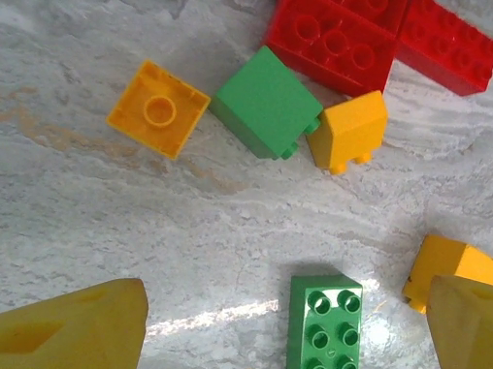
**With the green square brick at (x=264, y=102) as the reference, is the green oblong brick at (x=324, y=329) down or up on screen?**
down

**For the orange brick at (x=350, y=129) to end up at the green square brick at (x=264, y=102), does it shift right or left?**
left

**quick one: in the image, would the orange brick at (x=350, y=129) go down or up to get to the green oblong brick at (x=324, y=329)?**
down

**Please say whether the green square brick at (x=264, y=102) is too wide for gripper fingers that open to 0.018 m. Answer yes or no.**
yes

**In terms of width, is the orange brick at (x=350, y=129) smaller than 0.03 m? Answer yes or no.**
no

